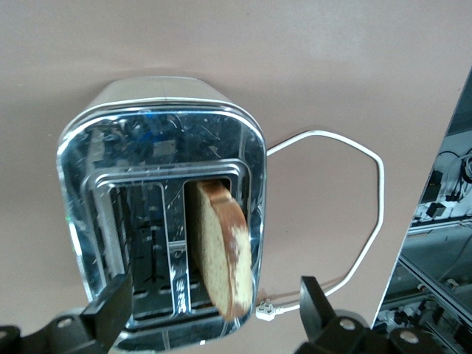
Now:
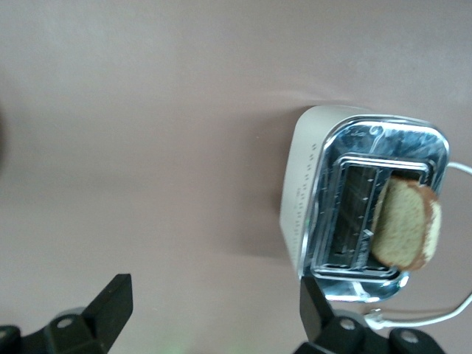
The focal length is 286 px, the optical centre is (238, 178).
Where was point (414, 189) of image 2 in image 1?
[213, 209]
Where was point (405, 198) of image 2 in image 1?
[211, 221]
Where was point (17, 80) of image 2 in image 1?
out of view
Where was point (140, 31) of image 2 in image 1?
out of view
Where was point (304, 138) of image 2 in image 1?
hidden
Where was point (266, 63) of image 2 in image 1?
[17, 19]
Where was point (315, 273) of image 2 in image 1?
[125, 331]
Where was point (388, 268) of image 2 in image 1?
hidden
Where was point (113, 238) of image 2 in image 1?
out of view
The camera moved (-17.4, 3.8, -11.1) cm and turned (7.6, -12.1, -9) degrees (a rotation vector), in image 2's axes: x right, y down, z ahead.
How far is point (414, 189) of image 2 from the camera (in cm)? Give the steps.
In image 1: (213, 209)
Lens distortion: small
Without the rotation = (213, 209) rotated by (-7.6, 12.1, 9) degrees = (266, 249)
Parallax in x = 266 − 414 = -148 px
Pixels from centre = 266 − 238 = 28 px
Depth = (focal length × move right − pixels from centre × move ahead) / parallax = (286 × (-17.4) − 28 × (-11.1)) / (-148) = (-4976.4 − (-310.8)) / (-148) = -4665.6 / (-148) = 31.5 cm
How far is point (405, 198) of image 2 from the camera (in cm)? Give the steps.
In image 1: (211, 221)
Lens distortion: small
Without the rotation = (211, 221) rotated by (-7.6, 12.1, 9) degrees = (262, 261)
Parallax in x = 262 − 405 = -143 px
Pixels from centre = 262 − 238 = 24 px
Depth = (focal length × move right − pixels from centre × move ahead) / parallax = (286 × (-17.4) − 24 × (-11.1)) / (-143) = (-4976.4 − (-266.4)) / (-143) = -4710 / (-143) = 32.9 cm
